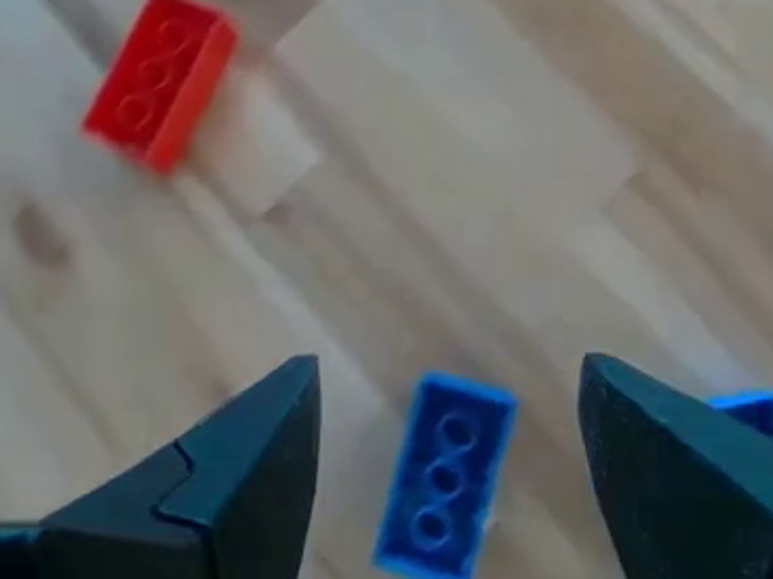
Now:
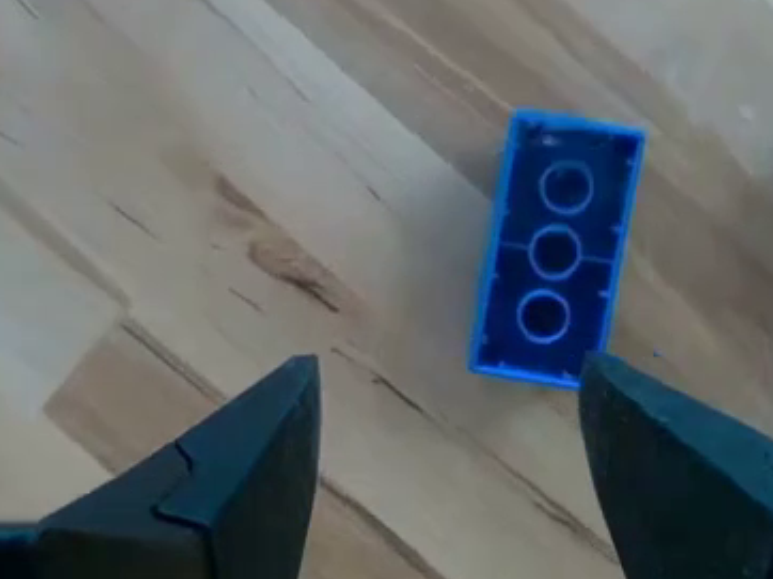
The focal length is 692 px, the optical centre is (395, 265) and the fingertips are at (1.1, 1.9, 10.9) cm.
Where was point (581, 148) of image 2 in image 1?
[468, 406]
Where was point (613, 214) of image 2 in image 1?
[486, 459]
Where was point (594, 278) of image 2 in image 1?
[469, 504]
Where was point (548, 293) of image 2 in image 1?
[435, 511]
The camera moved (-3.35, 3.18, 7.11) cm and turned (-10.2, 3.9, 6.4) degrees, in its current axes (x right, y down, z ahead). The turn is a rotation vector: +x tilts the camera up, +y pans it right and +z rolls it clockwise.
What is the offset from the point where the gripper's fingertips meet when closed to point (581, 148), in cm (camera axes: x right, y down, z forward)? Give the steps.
Same point in image 1: (468, 406)
Lens distortion: small
With the camera's turn undone = (468, 406) rotated by (10.2, -3.9, -6.4) degrees = (428, 275)
Disparity in x = 428 - 581 = -153 px
Pixels from centre = 428 - 395 = 33 px
Depth = (focal length · move right - pixels from centre · move ahead) / disparity = (692 · (-3.35) - 33 · 7.11) / (-153) = (-2318.2 - 234.63) / (-153) = -2552.83 / (-153) = 16.7 cm
Right of the camera = (x - centre x) · depth / focal length = (581 - 395) · 16.7 / 692 = 4.5 cm
Down from the camera = (y - centre y) · depth / focal length = (148 - 265) · 16.7 / 692 = -2.8 cm
Offset = (right, down, depth) - fingertips = (4.5, -2.8, 16.7) - (1.1, 1.9, 10.9) = (3.4, -4.7, 5.8) cm
Between the fingers? no
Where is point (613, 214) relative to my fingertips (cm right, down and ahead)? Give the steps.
Same point in image 1: (486, 459)
Lens distortion: small
With the camera's turn undone = (486, 459) rotated by (10.2, -3.9, -6.4) degrees = (450, 322)
Disparity in x = 450 - 613 = -163 px
Pixels from centre = 450 - 395 = 55 px
Depth = (focal length · move right - pixels from centre · move ahead) / disparity = (692 · (-3.35) - 55 · 7.11) / (-163) = (-2318.2 - 391.05) / (-163) = -2709.25 / (-163) = 16.6 cm
Right of the camera = (x - centre x) · depth / focal length = (613 - 395) · 16.6 / 692 = 5.2 cm
Down from the camera = (y - centre y) · depth / focal length = (214 - 265) · 16.6 / 692 = -1.2 cm
Offset = (right, down, depth) - fingertips = (5.2, -1.2, 16.6) - (1.1, 1.9, 10.9) = (4.1, -3.1, 5.7) cm
Between the fingers? no
